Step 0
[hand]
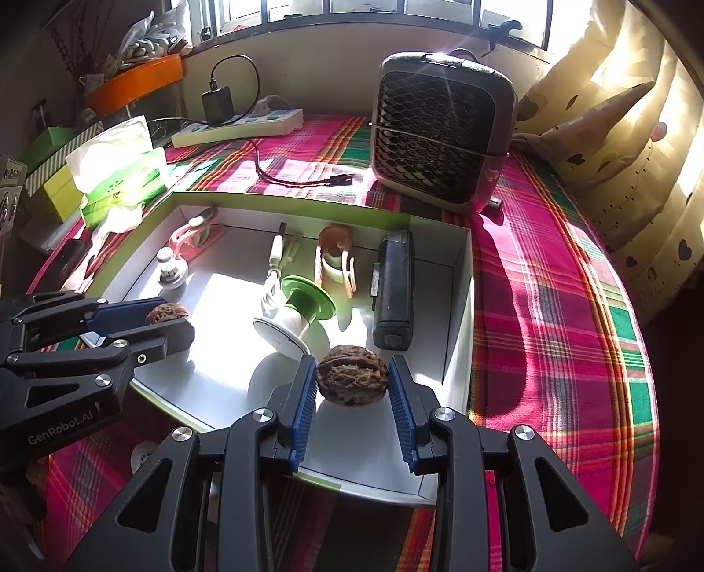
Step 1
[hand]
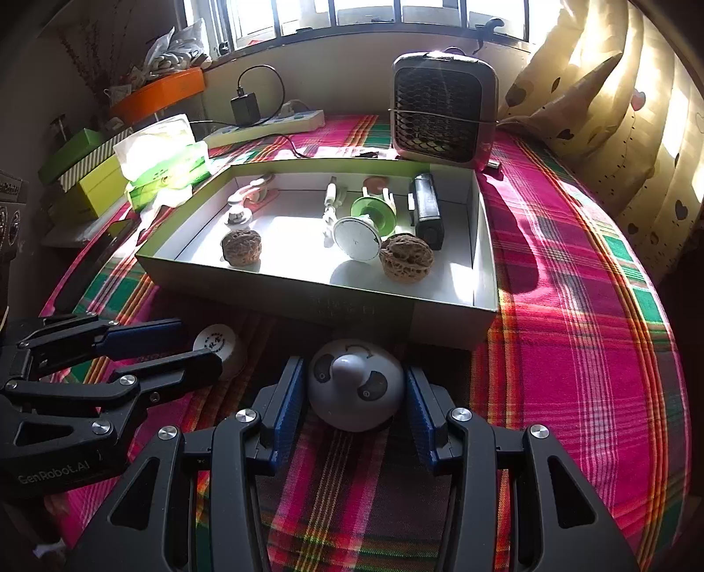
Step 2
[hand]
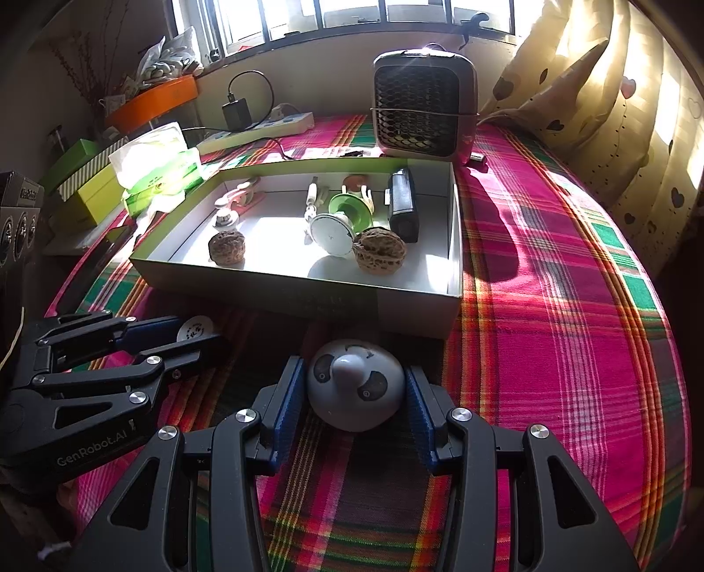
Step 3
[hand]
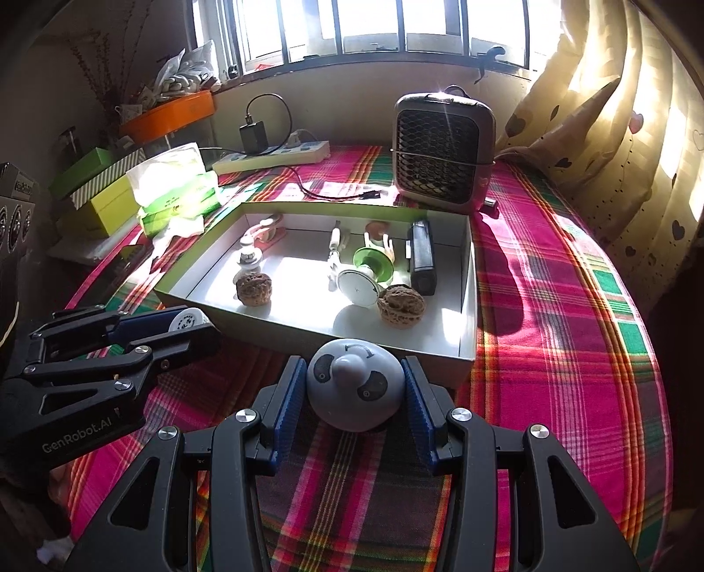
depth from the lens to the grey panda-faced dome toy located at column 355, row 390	0.104 meters
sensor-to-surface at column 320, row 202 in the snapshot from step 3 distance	0.256 meters
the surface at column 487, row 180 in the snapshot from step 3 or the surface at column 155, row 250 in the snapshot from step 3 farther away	the surface at column 155, row 250 in the snapshot from step 3
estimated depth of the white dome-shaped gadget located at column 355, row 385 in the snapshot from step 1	0.104 meters
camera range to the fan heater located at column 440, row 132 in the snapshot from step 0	0.170 meters
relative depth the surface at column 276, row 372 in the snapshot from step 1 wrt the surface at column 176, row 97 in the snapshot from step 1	-0.278 meters
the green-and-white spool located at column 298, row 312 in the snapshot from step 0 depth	0.129 meters
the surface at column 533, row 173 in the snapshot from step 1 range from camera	0.273 meters
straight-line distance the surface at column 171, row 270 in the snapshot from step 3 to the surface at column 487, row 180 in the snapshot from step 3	0.326 meters
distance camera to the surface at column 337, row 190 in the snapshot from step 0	0.240 meters
